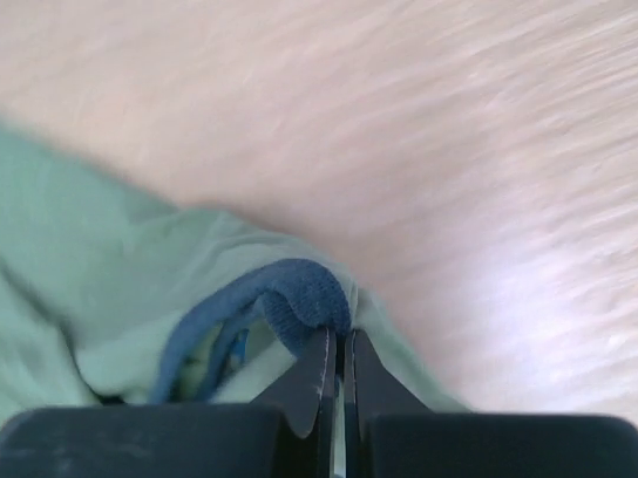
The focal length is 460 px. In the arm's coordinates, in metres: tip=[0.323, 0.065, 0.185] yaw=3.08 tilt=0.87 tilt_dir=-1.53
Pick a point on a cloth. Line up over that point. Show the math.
Cloth: at (92, 266)
Where the gripper would land: (373, 303)
Error right in the picture ≈ -0.182 m
Error up in the picture ≈ 0.024 m
Picture right, in the arm's axes = (cos(yaw), sin(yaw)) = (cos(3.08), sin(3.08)) = (-0.998, 0.062)
Picture up, in the arm's axes = (-sin(yaw), cos(yaw)) = (-0.062, -0.998)
Move = error right × picture right + error up × picture up = -0.182 × (-0.998, 0.062) + 0.024 × (-0.062, -0.998) = (0.180, -0.035) m
Goal = tip + move = (0.323, 0.065) + (0.180, -0.035) = (0.503, 0.030) m
Distance to move = √(0.180² + (-0.035)²) = 0.183 m
Lined up to begin with (within 0.02 m)? 0.183 ≥ 0.02, so no
